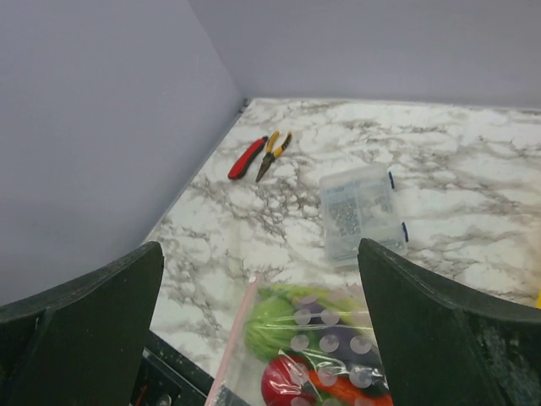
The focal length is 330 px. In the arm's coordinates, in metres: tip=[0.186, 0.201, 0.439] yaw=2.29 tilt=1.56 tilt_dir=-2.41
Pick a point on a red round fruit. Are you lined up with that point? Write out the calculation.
Red round fruit: pixel (284, 376)
Spot straight below the gripper: (373, 387)
Offset right in the picture: about -0.114 m
Offset up in the picture: about 0.023 m
Picture right, in the arm's axes = (cos(yaw), sin(yaw)) = (cos(2.29), sin(2.29)) = (-0.659, 0.752)
Picture up, in the arm's axes = (-sin(yaw), cos(yaw)) = (-0.752, -0.659)
Move = offset right * picture right + offset up * picture up = -0.114 * (-0.659, 0.752) + 0.023 * (-0.752, -0.659) = (0.058, -0.101) m
New position = tip + move = (0.186, 0.201) + (0.058, -0.101) = (0.244, 0.100) m
Distance to move = sqrt(0.058^2 + (-0.101)^2) = 0.116 m
Lined up (within 0.02 m)? 0.116 >= 0.02, so no
